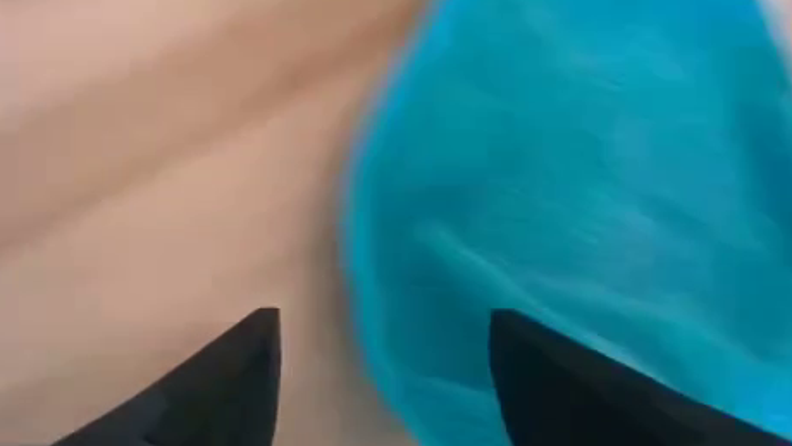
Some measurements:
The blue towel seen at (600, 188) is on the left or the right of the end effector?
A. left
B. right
B
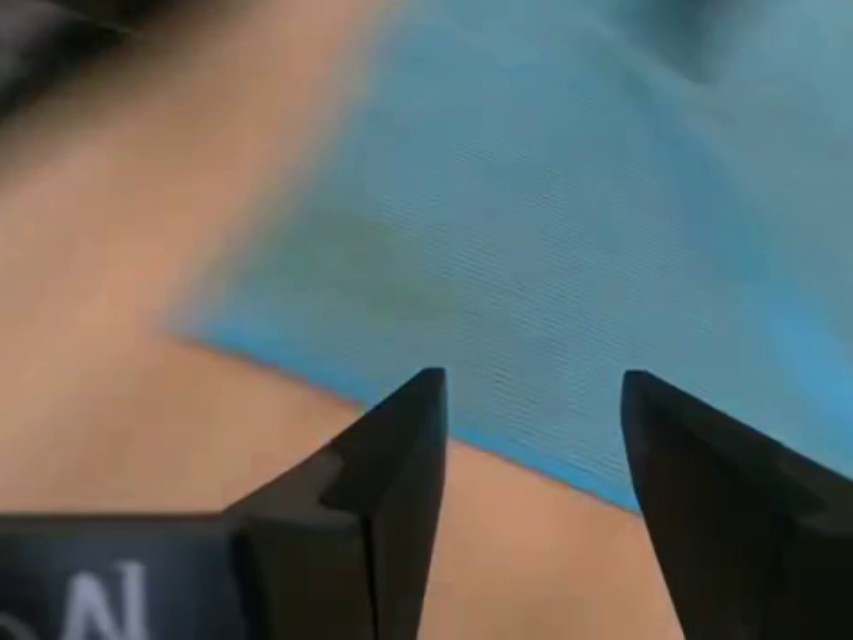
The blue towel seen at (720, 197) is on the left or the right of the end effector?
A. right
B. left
A
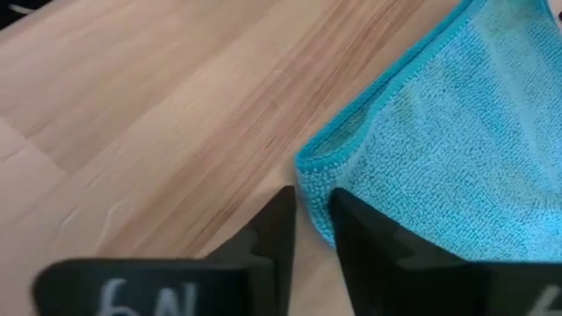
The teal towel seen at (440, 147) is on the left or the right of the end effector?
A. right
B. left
A
